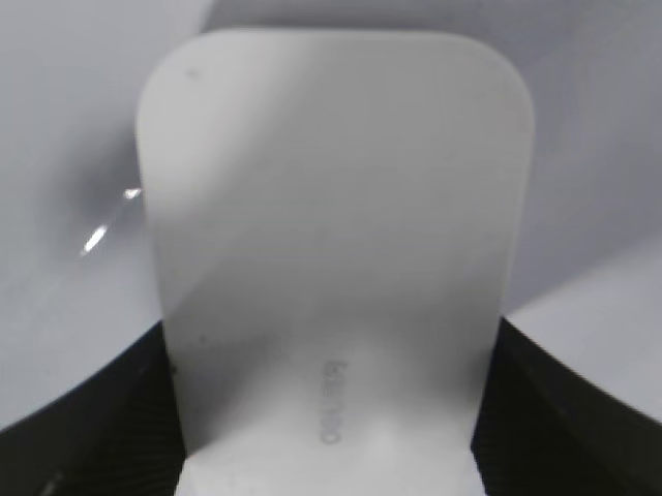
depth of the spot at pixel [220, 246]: 9cm
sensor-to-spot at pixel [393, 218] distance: 9cm
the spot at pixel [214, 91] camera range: 8cm
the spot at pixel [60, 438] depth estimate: 7cm
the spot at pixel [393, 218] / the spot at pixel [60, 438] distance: 6cm
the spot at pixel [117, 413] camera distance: 8cm
